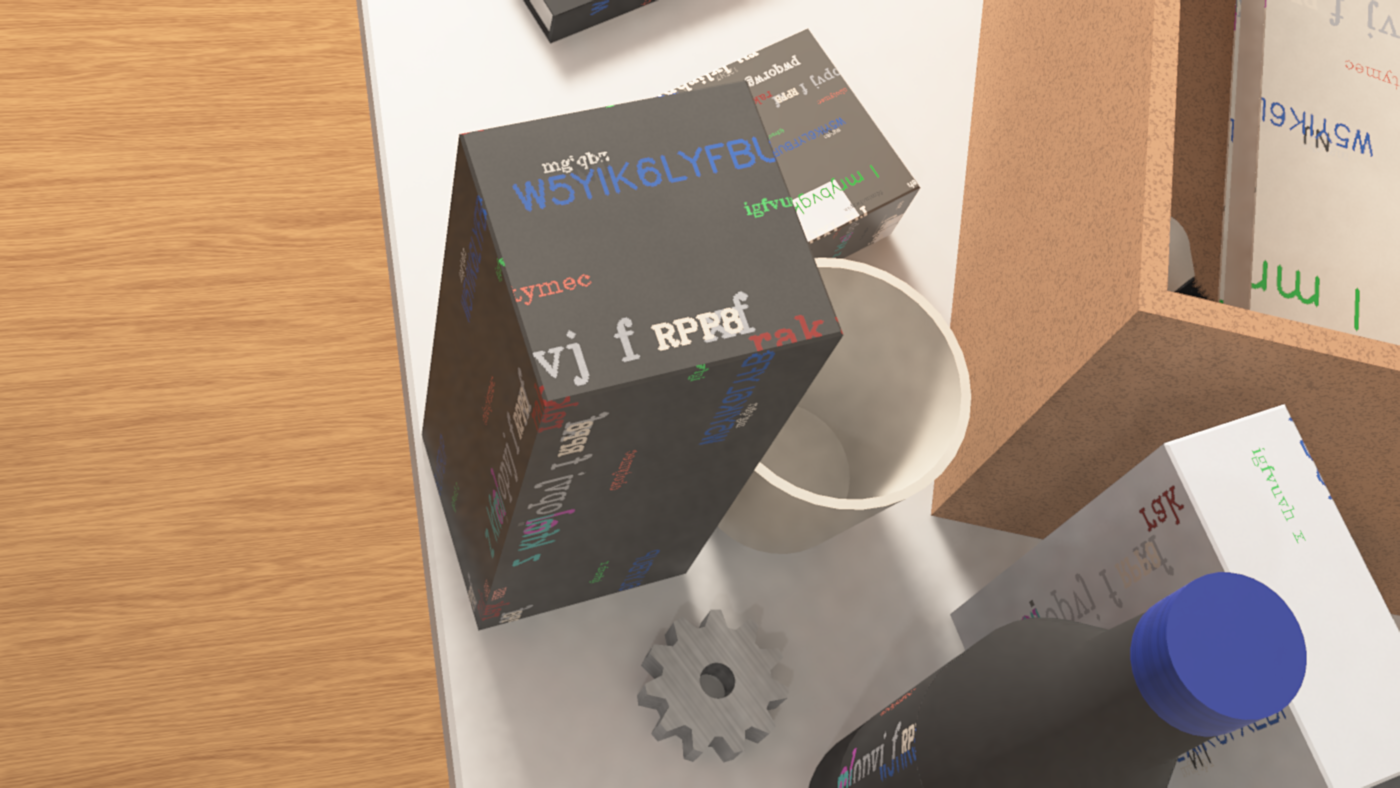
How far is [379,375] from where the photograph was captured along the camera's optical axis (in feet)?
4.524

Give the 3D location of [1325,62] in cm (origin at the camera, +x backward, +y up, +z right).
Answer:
(-58.5, 11.3, 21.3)

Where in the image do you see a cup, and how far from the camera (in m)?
(860, 418), 0.577 m

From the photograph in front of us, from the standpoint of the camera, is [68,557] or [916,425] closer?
[916,425]

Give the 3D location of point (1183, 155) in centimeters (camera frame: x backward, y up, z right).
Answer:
(-66.9, 9.3, 18.8)

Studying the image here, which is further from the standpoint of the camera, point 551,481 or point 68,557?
point 68,557

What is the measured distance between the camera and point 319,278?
55.13 inches

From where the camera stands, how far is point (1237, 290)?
1.840 feet

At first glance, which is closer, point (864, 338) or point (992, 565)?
point (864, 338)

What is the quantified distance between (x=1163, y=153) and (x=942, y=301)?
0.174 metres

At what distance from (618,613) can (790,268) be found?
0.199 meters

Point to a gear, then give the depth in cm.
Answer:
(703, 710), 53.5 cm

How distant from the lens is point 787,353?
0.390 meters

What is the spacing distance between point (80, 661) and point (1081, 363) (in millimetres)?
978

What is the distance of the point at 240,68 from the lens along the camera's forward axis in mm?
1458

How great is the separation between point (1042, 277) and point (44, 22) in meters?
1.157

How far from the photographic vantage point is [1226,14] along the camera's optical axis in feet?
2.295

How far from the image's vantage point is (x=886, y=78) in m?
0.659

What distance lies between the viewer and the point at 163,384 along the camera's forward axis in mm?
1342
